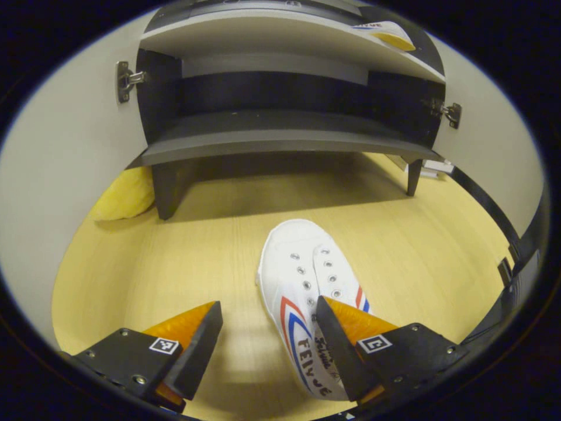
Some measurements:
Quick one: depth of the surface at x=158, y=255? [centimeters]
About 17.5 cm from the camera.

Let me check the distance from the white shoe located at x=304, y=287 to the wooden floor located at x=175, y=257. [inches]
Close to 5.6 in.

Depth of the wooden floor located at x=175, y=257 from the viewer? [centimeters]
It's roughly 17.7 cm from the lens.

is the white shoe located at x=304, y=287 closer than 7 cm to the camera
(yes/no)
No.

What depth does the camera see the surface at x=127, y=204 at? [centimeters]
It's about 18.3 cm away.

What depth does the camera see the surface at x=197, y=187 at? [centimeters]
26.9 cm or so.

